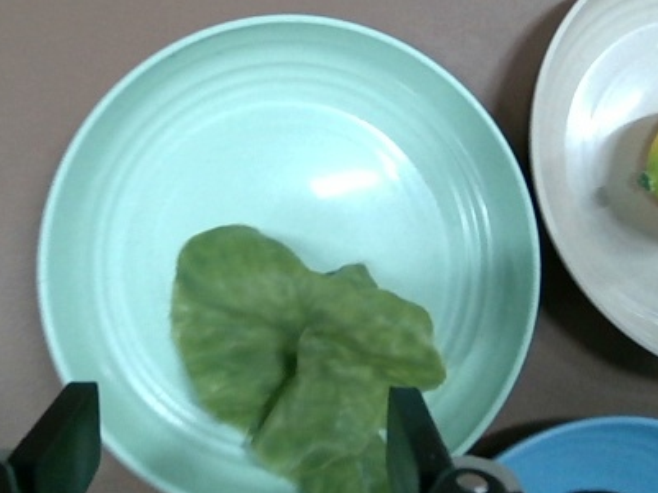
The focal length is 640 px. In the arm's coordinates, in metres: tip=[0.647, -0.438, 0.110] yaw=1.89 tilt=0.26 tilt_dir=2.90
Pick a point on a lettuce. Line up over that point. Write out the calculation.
Lettuce: at (297, 362)
Going straight down, the gripper lands at: (226, 372)
Gap right in the image: about 0.027 m
Gap up in the image: about 0.005 m
Image right, in the arm's axes = (cos(yaw), sin(yaw)) = (cos(1.89), sin(1.89)) = (-0.314, 0.949)
Image up, in the arm's axes = (-sin(yaw), cos(yaw)) = (-0.949, -0.314)
Move = gap right * image right + gap up * image up = 0.027 * (-0.314, 0.949) + 0.005 * (-0.949, -0.314) = (-0.013, 0.024) m
Goal = tip + move = (0.647, -0.438) + (-0.013, 0.024) = (0.634, -0.414) m
Distance to move = sqrt((-0.013)^2 + 0.024^2) = 0.027 m
Lined up already (within 0.02 m)? 0.027 >= 0.02, so no
